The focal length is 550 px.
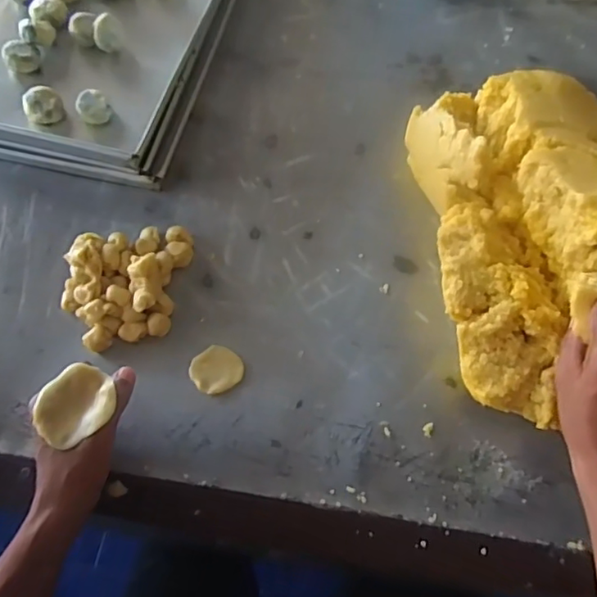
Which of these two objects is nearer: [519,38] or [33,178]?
[33,178]

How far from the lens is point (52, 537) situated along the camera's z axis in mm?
393

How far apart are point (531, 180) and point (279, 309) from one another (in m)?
0.256

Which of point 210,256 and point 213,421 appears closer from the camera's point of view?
point 213,421

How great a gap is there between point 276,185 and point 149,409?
0.275 m

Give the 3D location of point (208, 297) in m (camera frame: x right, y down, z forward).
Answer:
(-0.091, 0.000, 0.549)

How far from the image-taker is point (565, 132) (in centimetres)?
52.2

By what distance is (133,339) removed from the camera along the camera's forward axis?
0.518m

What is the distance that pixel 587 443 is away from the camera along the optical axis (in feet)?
1.343

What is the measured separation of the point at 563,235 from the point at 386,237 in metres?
0.164

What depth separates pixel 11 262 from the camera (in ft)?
1.819

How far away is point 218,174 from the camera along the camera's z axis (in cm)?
61.4

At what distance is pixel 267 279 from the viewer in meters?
0.559

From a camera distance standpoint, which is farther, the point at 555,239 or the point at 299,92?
the point at 299,92

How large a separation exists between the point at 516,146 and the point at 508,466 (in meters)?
0.290

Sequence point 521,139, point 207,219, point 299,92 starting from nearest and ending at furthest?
point 521,139 < point 207,219 < point 299,92

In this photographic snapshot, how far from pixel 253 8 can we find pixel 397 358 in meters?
0.500

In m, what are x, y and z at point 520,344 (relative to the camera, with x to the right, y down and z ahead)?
(0.187, 0.040, 0.477)

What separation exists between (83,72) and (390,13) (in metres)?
0.387

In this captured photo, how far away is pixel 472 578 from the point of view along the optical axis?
0.432m

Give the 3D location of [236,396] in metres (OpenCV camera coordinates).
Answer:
(-0.058, 0.091, 0.501)

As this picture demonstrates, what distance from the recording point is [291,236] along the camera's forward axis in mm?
581

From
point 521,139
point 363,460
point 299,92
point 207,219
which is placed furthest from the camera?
point 299,92
